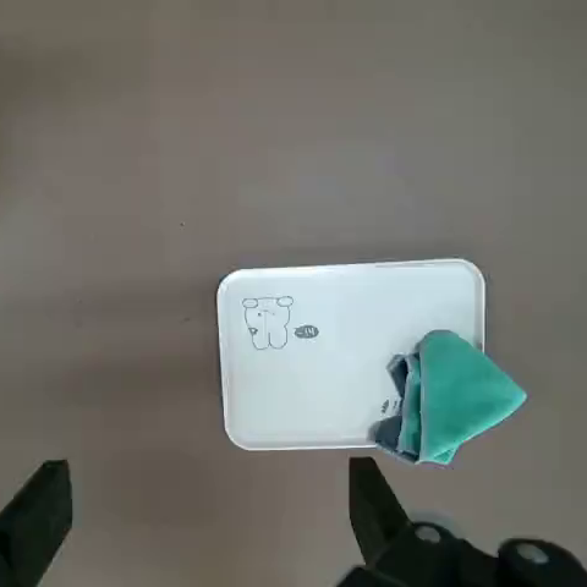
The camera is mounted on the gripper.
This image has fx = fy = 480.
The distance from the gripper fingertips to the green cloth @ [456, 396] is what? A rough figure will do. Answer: 0.44 metres
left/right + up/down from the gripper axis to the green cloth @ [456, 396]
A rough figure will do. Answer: right by 0.24 metres, down by 0.10 metres
